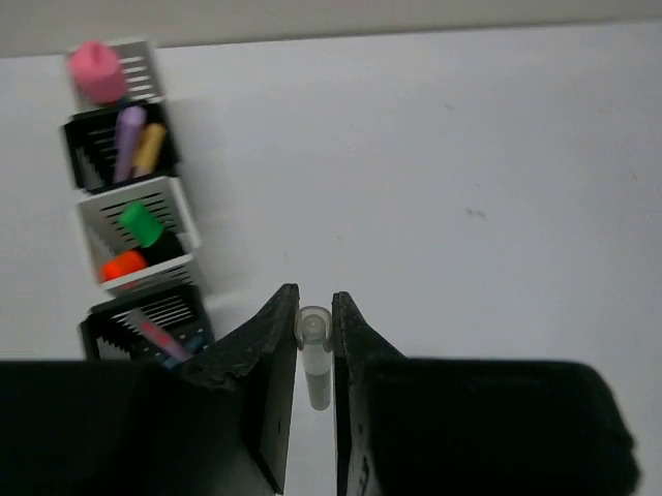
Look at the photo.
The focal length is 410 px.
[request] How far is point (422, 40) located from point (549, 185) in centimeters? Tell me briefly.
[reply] About 28.6 centimetres apart.
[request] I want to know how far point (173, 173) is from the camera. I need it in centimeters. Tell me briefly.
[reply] Maybe 34.7 centimetres.
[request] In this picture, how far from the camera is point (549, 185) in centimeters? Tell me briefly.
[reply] I'd say 53.4 centimetres.
